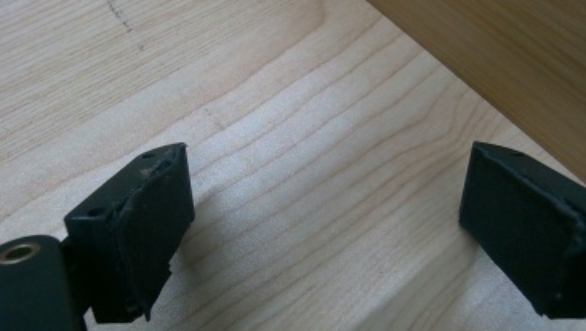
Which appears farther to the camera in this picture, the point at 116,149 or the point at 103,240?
the point at 116,149

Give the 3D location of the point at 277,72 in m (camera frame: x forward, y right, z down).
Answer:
(0.122, -0.005, -0.032)

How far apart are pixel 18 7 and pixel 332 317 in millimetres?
161

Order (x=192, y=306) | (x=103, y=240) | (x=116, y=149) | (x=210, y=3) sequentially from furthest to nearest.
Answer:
(x=210, y=3) > (x=116, y=149) > (x=192, y=306) > (x=103, y=240)

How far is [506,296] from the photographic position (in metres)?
0.089

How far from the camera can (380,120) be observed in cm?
11.3

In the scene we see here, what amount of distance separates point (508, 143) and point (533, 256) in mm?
52

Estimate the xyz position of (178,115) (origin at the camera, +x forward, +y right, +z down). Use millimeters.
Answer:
(115, -37, -16)

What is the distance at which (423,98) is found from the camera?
0.117 metres

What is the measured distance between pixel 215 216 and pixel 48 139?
0.199ft

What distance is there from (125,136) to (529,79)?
12.4 centimetres

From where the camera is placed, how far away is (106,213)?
6.2 cm

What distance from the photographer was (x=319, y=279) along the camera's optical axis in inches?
3.63

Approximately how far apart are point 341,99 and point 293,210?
4.2cm

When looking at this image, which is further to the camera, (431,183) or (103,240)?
(431,183)

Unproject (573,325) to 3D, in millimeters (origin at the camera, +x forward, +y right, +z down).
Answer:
(85, 72, 41)

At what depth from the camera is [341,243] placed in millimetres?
96

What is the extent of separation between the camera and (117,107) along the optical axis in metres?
0.117

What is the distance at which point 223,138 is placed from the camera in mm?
111

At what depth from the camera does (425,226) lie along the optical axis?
9.8 centimetres

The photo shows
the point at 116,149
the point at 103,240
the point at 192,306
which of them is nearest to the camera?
the point at 103,240

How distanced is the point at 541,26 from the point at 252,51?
88mm

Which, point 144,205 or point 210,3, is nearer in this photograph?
point 144,205
